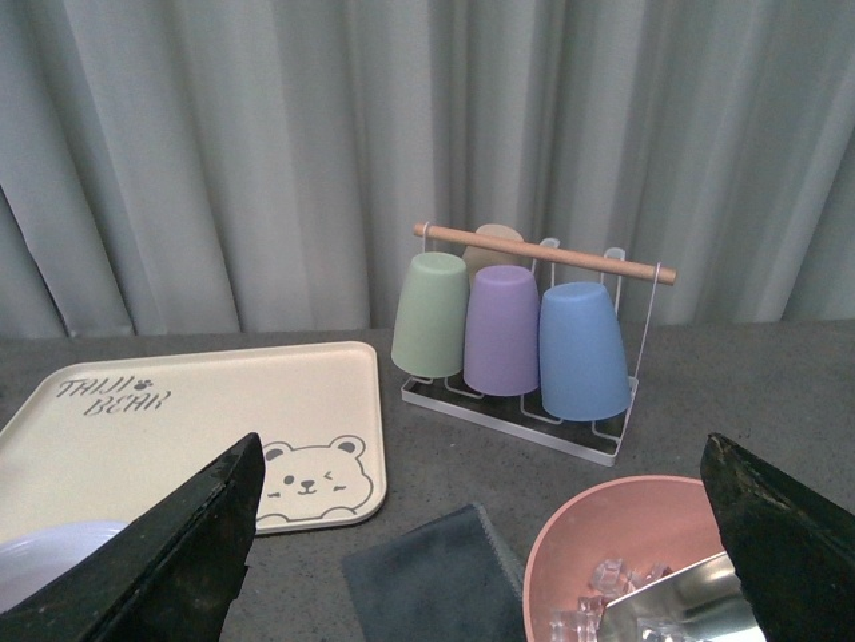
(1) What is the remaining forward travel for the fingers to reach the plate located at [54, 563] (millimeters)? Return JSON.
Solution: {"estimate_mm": 168}
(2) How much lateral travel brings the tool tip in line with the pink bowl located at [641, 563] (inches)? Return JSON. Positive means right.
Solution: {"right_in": 5.6}
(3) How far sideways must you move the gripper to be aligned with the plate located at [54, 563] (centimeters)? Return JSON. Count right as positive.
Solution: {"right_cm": -28.0}
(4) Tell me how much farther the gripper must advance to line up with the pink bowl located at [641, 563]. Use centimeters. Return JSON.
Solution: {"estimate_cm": 16.3}
